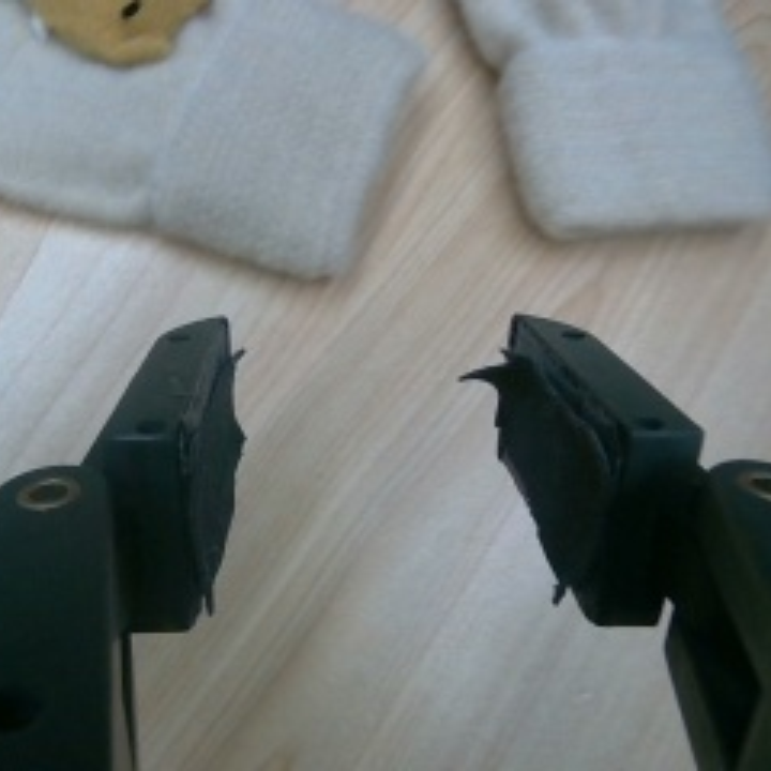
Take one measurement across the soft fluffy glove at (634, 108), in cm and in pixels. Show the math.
True size ≈ 6.6 cm
Edges: (502, 120), (755, 99)
Apparent size = √((755 - 502)² + (120 - 99)²) = 254 px
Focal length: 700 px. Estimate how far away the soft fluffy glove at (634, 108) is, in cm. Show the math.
Depth = focal length · true size / apparent size = 700 · 6.6 / 254 = 18.2 cm
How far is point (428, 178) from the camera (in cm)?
19.7
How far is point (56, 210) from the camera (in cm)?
18.1
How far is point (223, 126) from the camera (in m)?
0.17
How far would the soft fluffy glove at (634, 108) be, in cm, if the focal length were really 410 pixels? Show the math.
Depth = focal length · true size / apparent size = 410 · 6.6 / 254 = 10.7 cm
